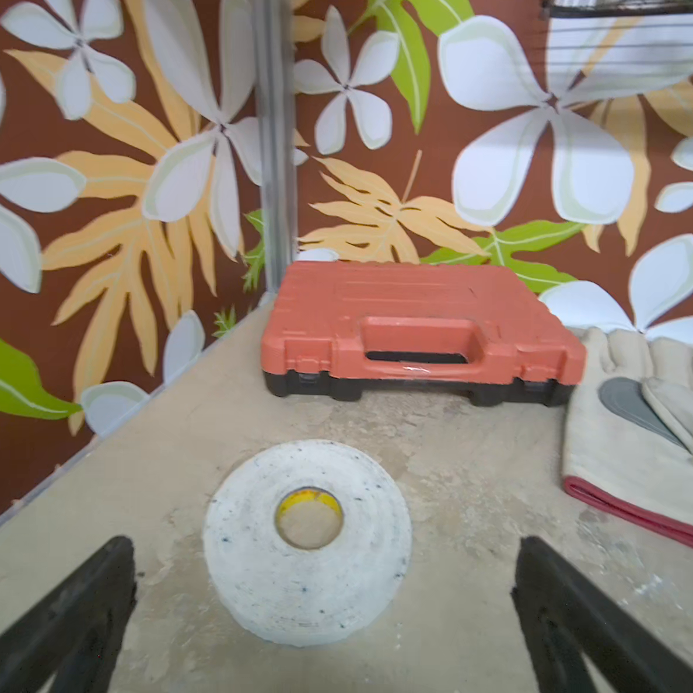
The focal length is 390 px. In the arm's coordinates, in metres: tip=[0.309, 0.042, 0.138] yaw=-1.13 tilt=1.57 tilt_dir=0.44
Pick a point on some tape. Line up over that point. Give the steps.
Tape: pixel (308, 592)
Going straight down, the gripper lands: below the image
Error right in the image ≈ -0.005 m
Error up in the image ≈ 0.062 m
Image right, in the arm's axes = (cos(yaw), sin(yaw)) = (cos(-1.13), sin(-1.13)) = (0.427, -0.904)
Image up, in the arm's axes = (-sin(yaw), cos(yaw)) = (0.904, 0.427)
Move = error right × image right + error up × image up = -0.005 × (0.427, -0.904) + 0.062 × (0.904, 0.427) = (0.054, 0.031) m
New position = tip + move = (0.309, 0.042) + (0.054, 0.031) = (0.363, 0.073) m
Length of the move = √(0.054² + 0.031²) = 0.062 m
Already lined up (within 0.02 m)? 0.062 ≥ 0.02, so no
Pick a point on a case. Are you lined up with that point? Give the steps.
Case: pixel (416, 332)
Going straight down, the gripper lands: below the image
Error right in the image ≈ 0.082 m
Error up in the image ≈ 0.243 m
Image right, in the arm's axes = (cos(yaw), sin(yaw)) = (cos(-1.13), sin(-1.13)) = (0.427, -0.904)
Image up, in the arm's axes = (-sin(yaw), cos(yaw)) = (0.904, 0.427)
Move = error right × image right + error up × image up = 0.082 × (0.427, -0.904) + 0.243 × (0.904, 0.427) = (0.255, 0.030) m
New position = tip + move = (0.309, 0.042) + (0.255, 0.030) = (0.564, 0.072) m
Length of the move = √(0.255² + 0.030²) = 0.257 m
Lined up (within 0.02 m)? 0.257 ≥ 0.02, so no
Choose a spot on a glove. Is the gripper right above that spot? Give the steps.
Glove: pixel (665, 436)
Going straight down, the gripper lands: below the image
Error right in the image ≈ 0.260 m
Error up in the image ≈ 0.170 m
Image right, in the arm's axes = (cos(yaw), sin(yaw)) = (cos(-1.13), sin(-1.13)) = (0.427, -0.904)
Image up, in the arm's axes = (-sin(yaw), cos(yaw)) = (0.904, 0.427)
Move = error right × image right + error up × image up = 0.260 × (0.427, -0.904) + 0.170 × (0.904, 0.427) = (0.265, -0.162) m
New position = tip + move = (0.309, 0.042) + (0.265, -0.162) = (0.574, -0.120) m
Length of the move = √(0.265² + (-0.162)²) = 0.311 m
Lined up (within 0.02 m)? 0.311 ≥ 0.02, so no
